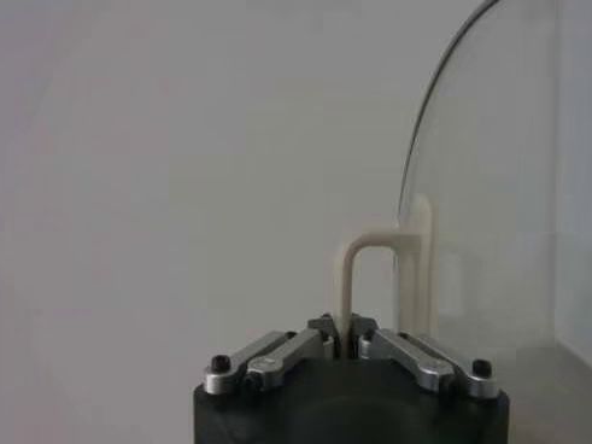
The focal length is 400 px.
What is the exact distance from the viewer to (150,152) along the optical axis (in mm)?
595

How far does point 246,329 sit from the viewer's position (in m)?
0.618

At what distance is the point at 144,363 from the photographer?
64.8 cm

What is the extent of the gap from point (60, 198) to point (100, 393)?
1.053 ft

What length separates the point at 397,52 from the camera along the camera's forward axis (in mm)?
532

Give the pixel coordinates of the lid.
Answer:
(539, 205)

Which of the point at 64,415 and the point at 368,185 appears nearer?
the point at 368,185

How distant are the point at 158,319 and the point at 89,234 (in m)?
0.165

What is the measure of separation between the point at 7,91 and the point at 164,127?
0.754 ft

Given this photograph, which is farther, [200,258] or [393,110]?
[200,258]

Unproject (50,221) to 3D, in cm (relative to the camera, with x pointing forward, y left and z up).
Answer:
(62.6, 37.2, 0.1)

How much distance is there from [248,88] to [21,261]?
1.455 ft

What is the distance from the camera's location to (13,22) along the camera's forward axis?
57.3 cm

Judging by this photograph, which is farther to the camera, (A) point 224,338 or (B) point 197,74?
(A) point 224,338

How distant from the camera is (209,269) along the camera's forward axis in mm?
612

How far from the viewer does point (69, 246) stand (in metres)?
0.631

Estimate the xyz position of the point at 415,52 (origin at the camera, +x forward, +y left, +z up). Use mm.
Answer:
(529, -163, 231)

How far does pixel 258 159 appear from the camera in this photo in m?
0.578
